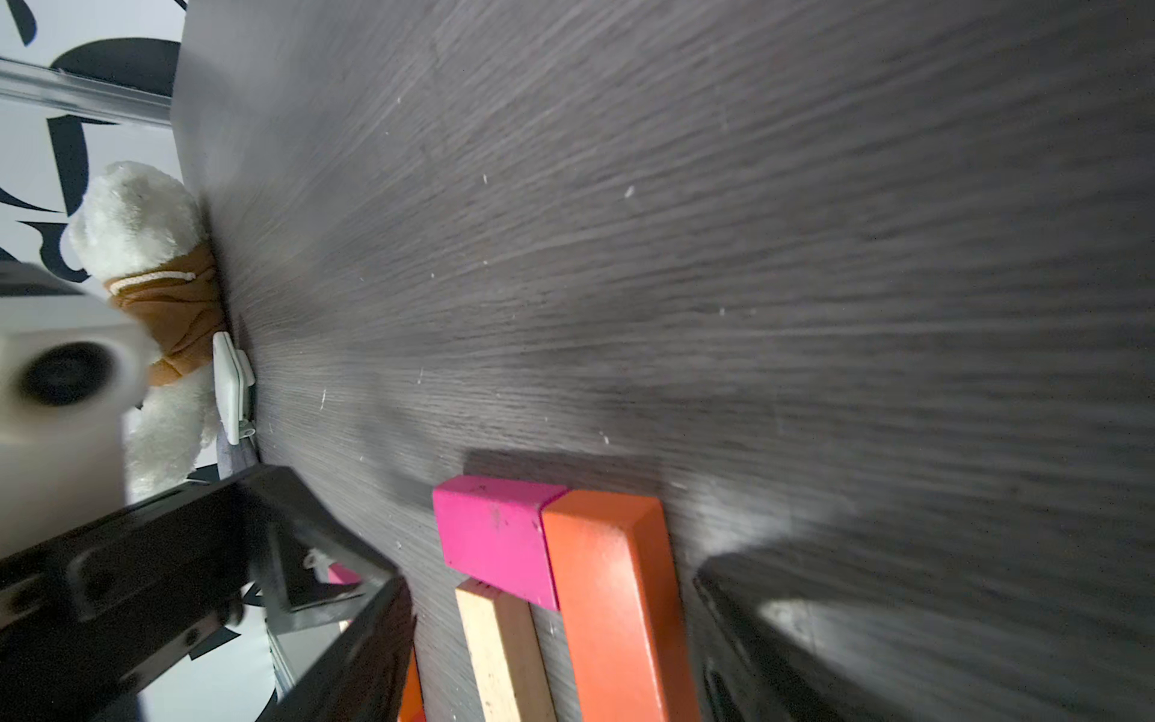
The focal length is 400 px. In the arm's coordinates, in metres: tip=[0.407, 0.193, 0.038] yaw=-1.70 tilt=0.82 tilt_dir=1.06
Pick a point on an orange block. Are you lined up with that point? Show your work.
Orange block: pixel (619, 600)
Going straight down, the gripper lands at: (580, 579)
Offset right in the image: about 0.012 m
Offset up in the image: about 0.001 m
Image right, in the arm's axes = (cos(yaw), sin(yaw)) = (cos(-1.70), sin(-1.70)) = (-0.129, -0.992)
Image up, in the arm's axes = (-sin(yaw), cos(yaw)) = (0.992, -0.129)
Move = offset right * image right + offset up * image up = 0.012 * (-0.129, -0.992) + 0.001 * (0.992, -0.129) = (-0.001, -0.012) m
New position = tip + move = (0.407, 0.193) + (-0.001, -0.012) = (0.406, 0.181) m
Length of the move = sqrt((-0.001)^2 + (-0.012)^2) = 0.012 m
Lined up (within 0.02 m)? 0.012 < 0.02, so yes
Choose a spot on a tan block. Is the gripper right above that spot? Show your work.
Tan block: pixel (501, 656)
Going straight down, the gripper lands at: (580, 579)
Offset right in the image: about -0.034 m
Offset up in the image: about -0.046 m
Image right, in the arm's axes = (cos(yaw), sin(yaw)) = (cos(-1.70), sin(-1.70)) = (-0.129, -0.992)
Image up, in the arm's axes = (-sin(yaw), cos(yaw)) = (0.992, -0.129)
Move = offset right * image right + offset up * image up = -0.034 * (-0.129, -0.992) + (-0.046) * (0.992, -0.129) = (-0.041, 0.040) m
New position = tip + move = (0.407, 0.193) + (-0.041, 0.040) = (0.366, 0.233) m
Length of the move = sqrt((-0.041)^2 + 0.040^2) = 0.057 m
Lined up (within 0.02 m)? 0.057 >= 0.02, so no
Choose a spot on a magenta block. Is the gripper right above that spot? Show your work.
Magenta block: pixel (494, 531)
Going straight down, the gripper lands at: (580, 579)
Offset right in the image: about -0.034 m
Offset up in the image: about -0.003 m
Image right, in the arm's axes = (cos(yaw), sin(yaw)) = (cos(-1.70), sin(-1.70)) = (-0.129, -0.992)
Image up, in the arm's axes = (-sin(yaw), cos(yaw)) = (0.992, -0.129)
Move = offset right * image right + offset up * image up = -0.034 * (-0.129, -0.992) + (-0.003) * (0.992, -0.129) = (0.001, 0.034) m
New position = tip + move = (0.407, 0.193) + (0.001, 0.034) = (0.408, 0.227) m
Length of the move = sqrt(0.001^2 + 0.034^2) = 0.034 m
Lined up (within 0.02 m)? 0.034 >= 0.02, so no
